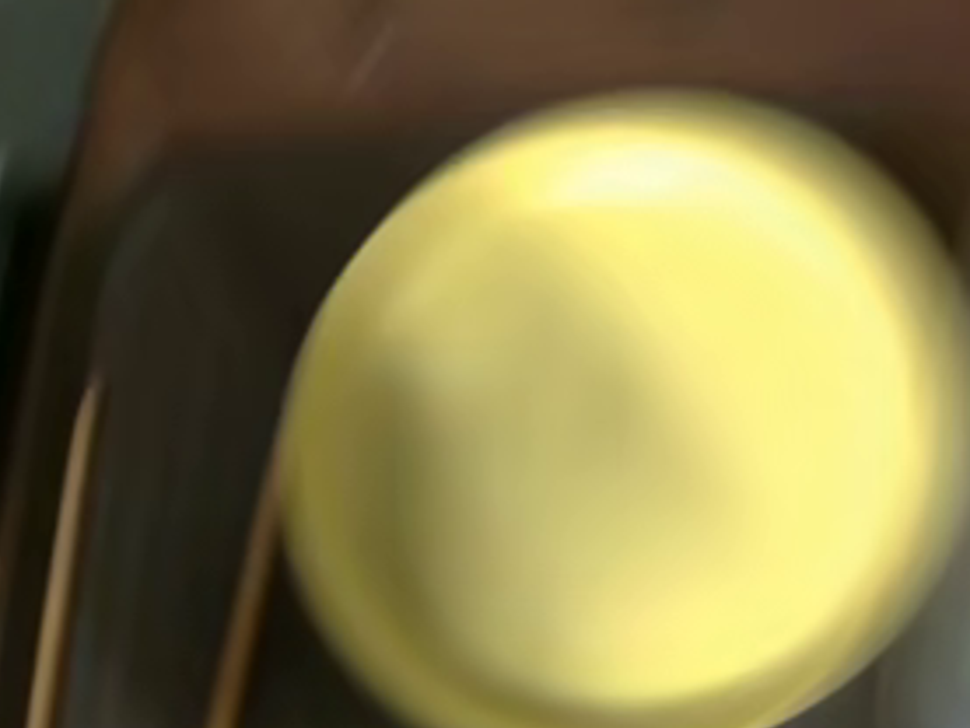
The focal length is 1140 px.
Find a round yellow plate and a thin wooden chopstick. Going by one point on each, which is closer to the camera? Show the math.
Round yellow plate: pixel (628, 414), depth ≈ 33.5 cm
Thin wooden chopstick: pixel (239, 638), depth ≈ 37.8 cm
Depths: 33.5 < 37.8
Closer: round yellow plate
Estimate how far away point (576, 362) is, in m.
0.343
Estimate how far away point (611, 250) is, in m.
0.342
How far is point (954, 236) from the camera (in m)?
0.308
